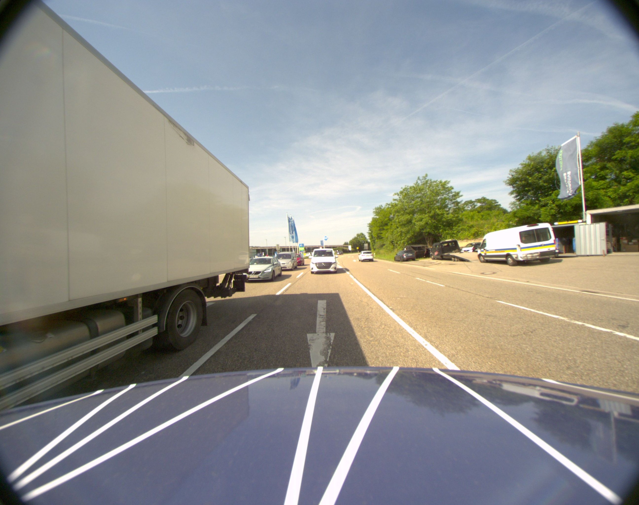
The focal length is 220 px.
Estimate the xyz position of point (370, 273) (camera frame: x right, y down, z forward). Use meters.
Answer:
(3.68, 1.38, 16.44)

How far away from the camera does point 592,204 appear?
20749 millimetres

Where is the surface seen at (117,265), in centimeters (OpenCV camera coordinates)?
(-224, 12, 248)

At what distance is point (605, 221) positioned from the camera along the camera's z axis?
1510 centimetres

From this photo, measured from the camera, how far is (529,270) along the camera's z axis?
523 inches

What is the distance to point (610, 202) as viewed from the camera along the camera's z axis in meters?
19.3

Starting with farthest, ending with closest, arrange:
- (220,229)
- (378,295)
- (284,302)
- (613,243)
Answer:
1. (613,243)
2. (378,295)
3. (284,302)
4. (220,229)

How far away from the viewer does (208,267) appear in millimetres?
4483

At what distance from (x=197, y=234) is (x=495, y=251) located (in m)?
19.3

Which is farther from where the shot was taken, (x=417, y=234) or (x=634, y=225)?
(x=417, y=234)

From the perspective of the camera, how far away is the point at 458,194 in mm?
32934

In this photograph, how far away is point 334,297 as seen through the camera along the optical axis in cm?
820

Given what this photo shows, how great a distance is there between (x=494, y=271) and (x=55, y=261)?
1823cm

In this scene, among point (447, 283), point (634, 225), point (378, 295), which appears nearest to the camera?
point (378, 295)

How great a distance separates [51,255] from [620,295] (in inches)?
524

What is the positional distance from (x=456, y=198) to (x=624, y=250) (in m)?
19.5

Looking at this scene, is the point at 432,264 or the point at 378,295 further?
the point at 432,264

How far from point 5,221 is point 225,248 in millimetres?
3675

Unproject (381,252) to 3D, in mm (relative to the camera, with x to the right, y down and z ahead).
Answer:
(13428, -647, 49672)

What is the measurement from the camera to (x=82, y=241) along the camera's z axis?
2112 millimetres

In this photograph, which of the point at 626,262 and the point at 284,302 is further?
the point at 626,262

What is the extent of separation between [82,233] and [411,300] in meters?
7.84

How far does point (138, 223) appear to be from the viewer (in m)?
2.78
